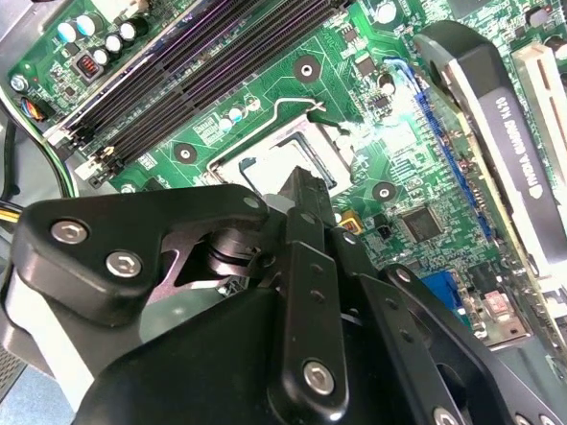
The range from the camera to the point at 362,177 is 199 millimeters.
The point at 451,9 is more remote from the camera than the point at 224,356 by 86 millimeters.
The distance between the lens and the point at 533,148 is 110 millimeters.
